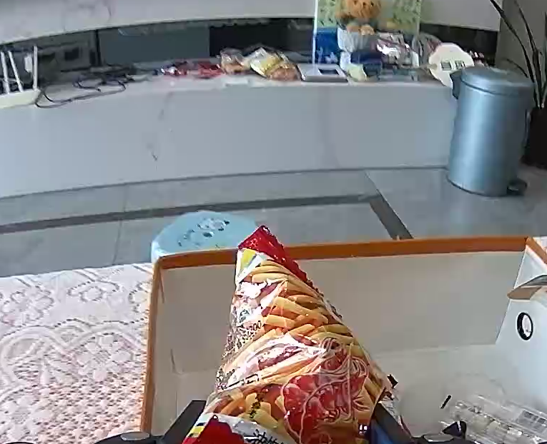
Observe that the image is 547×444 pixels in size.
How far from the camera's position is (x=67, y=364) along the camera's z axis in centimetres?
42.1

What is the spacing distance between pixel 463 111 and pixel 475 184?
0.246 metres

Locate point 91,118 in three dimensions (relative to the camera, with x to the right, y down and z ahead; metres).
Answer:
(-0.558, -0.330, 1.563)

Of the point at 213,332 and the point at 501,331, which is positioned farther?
the point at 501,331

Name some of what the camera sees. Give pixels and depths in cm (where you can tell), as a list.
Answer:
- orange box [154,355]: 28.7 cm
- light-blue stool [204,234]: 112.3 cm
- grey bin [490,127]: 156.5 cm
- clear plastic packet [505,420]

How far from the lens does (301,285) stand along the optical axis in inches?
5.92

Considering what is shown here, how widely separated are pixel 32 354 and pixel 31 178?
4.393 feet

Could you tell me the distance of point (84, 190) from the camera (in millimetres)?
1656

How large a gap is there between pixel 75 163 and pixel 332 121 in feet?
2.719

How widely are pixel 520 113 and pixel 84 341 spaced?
1.510m

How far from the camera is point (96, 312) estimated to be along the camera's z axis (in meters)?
0.484

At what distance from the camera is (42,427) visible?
359mm

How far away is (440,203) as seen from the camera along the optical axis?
1.600 meters

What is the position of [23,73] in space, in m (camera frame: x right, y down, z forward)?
(-0.842, -0.524, 1.632)

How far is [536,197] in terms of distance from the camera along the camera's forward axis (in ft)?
5.484

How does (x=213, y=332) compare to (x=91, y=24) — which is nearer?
(x=213, y=332)

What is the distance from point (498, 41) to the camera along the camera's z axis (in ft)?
6.212

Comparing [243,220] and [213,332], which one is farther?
[243,220]
